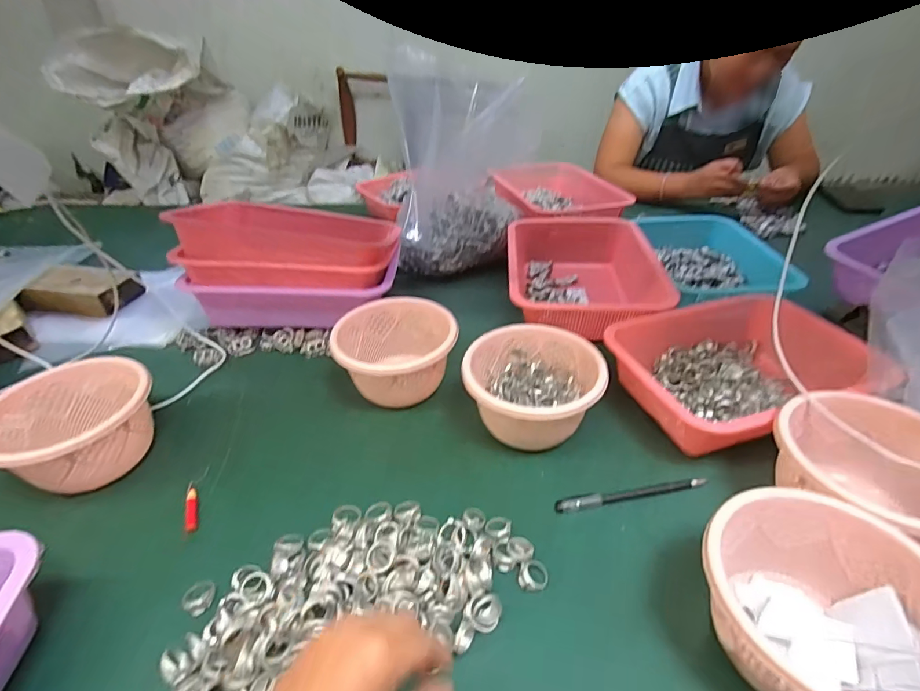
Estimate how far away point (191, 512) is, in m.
0.446
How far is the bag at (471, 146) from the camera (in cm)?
78.9
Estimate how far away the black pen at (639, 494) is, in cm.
44.6
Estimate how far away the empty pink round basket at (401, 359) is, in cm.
57.4
